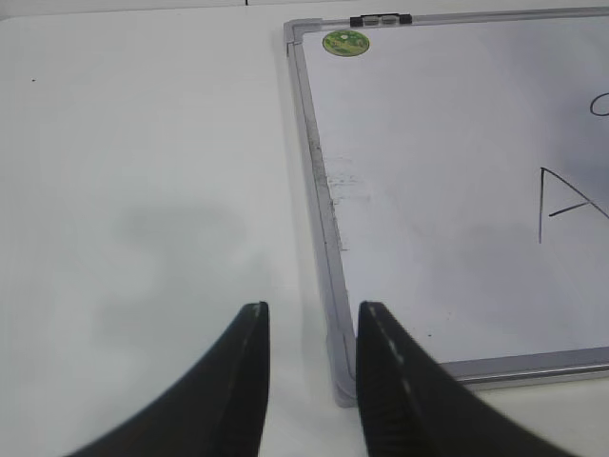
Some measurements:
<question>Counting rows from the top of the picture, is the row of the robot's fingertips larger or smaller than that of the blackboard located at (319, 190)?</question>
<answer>larger</answer>
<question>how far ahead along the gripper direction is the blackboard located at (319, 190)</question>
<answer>about 28.5 centimetres</answer>
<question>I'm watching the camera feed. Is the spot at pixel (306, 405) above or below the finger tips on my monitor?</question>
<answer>below</answer>
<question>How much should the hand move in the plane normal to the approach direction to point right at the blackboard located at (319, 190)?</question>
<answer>0.8 centimetres to the right; 5.2 centimetres down</answer>
